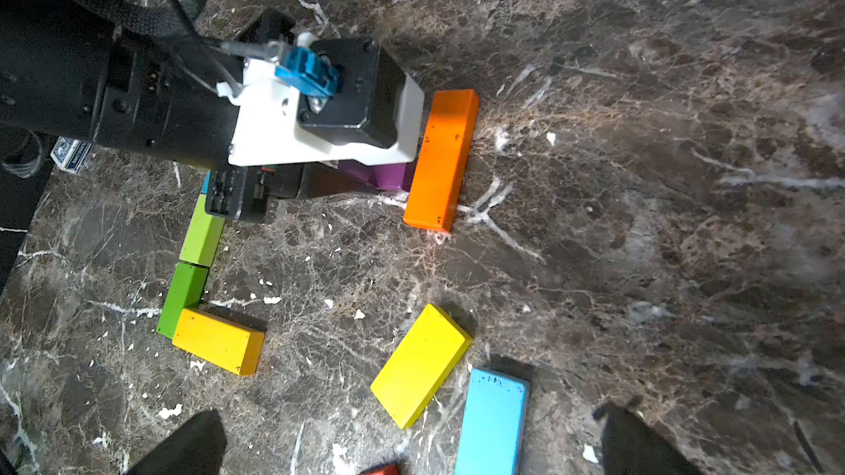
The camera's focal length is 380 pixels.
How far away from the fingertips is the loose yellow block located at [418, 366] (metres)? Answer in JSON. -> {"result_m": 0.123}
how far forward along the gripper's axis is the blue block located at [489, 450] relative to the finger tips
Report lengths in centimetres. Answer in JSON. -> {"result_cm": 5.6}
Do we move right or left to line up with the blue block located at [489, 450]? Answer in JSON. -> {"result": "right"}
